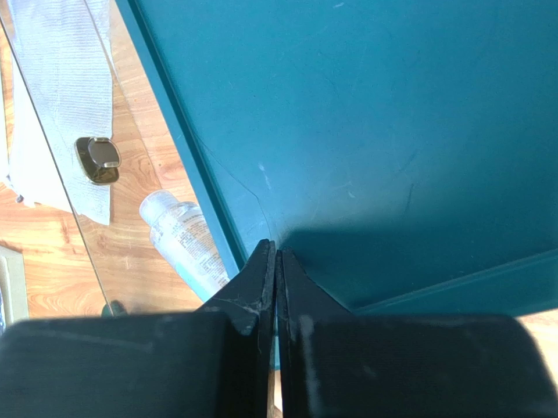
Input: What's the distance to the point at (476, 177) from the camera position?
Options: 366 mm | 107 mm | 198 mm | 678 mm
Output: 107 mm
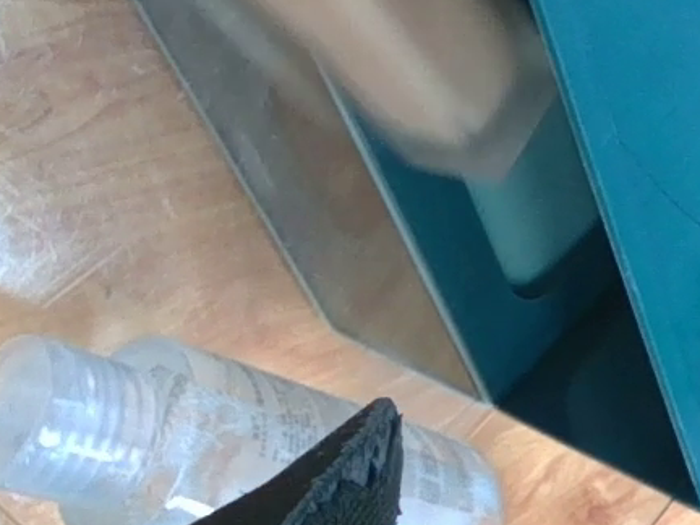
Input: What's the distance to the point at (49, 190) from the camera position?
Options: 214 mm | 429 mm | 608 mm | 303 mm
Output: 303 mm
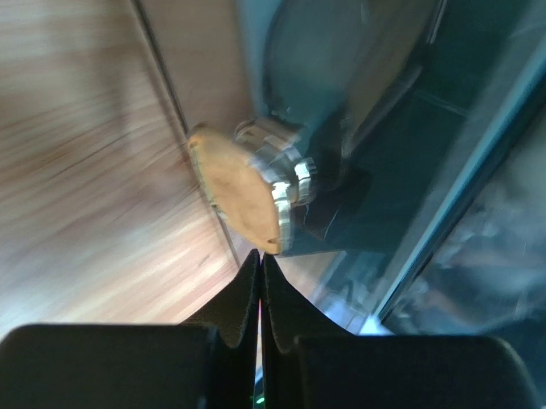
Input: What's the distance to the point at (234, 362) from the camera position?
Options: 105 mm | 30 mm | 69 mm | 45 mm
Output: 45 mm
